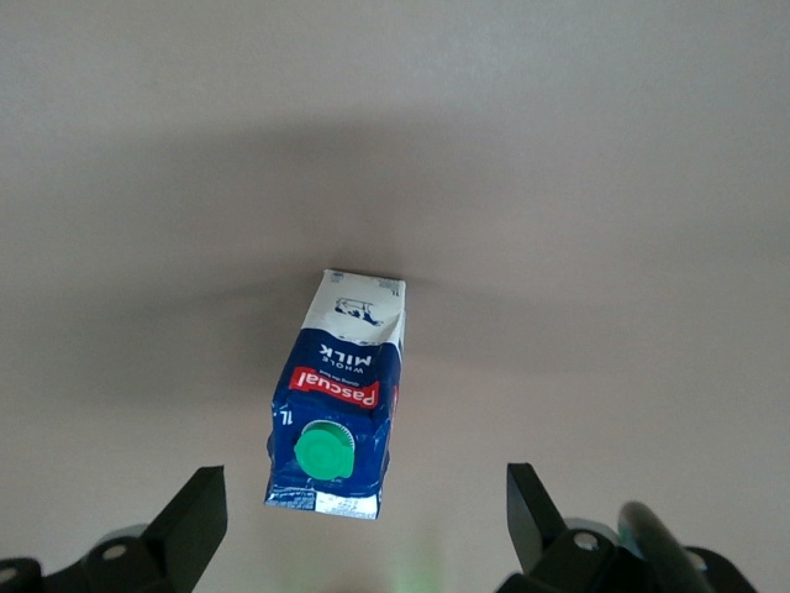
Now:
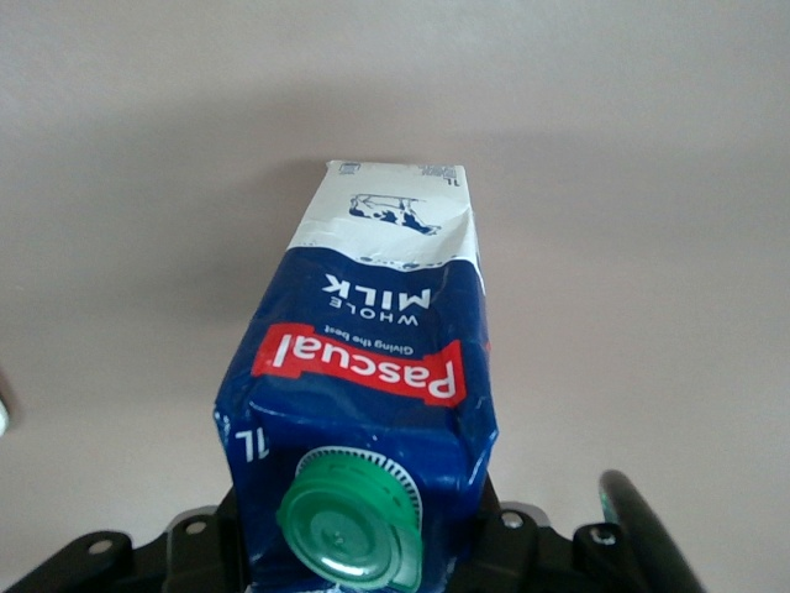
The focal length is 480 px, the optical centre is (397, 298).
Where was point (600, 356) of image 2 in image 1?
[497, 410]
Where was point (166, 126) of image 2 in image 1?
[110, 185]
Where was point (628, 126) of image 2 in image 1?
[509, 209]
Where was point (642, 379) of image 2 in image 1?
[539, 434]
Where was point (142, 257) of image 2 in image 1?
[85, 293]
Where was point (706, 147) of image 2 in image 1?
[579, 231]
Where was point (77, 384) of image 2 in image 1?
[20, 401]
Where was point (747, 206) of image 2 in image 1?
[621, 284]
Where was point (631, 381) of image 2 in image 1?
[528, 435]
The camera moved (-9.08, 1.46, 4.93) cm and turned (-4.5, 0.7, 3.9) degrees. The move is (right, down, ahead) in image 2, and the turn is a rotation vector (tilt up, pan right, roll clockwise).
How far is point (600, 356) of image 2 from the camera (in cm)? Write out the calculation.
Match in image 1: (497, 410)
Lens distortion: small
With the camera's turn undone = (497, 410) rotated by (4.5, -0.7, -3.9) degrees = (495, 364)
Disparity in x = 495 - 600 = -105 px
Pixels from centre = 495 - 397 = 98 px
Depth = (focal length · move right - pixels from centre · move ahead) / disparity = (480 · (-9.08) - 98 · 4.93) / (-105) = (-4358.4 - 483.14) / (-105) = -4841.54 / (-105) = 46.1 cm
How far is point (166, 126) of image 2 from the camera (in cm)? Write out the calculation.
Match in image 1: (110, 185)
Lens distortion: small
With the camera's turn undone = (110, 185) rotated by (4.5, -0.7, -3.9) degrees = (87, 164)
Disparity in x = 87 - 166 = -79 px
Pixels from centre = 87 - 397 = -310 px
Depth = (focal length · move right - pixels from centre · move ahead) / disparity = (480 · (-9.08) - (-310) · 4.93) / (-79) = (-4358.4 - (-1528.3)) / (-79) = -2830.1 / (-79) = 35.8 cm
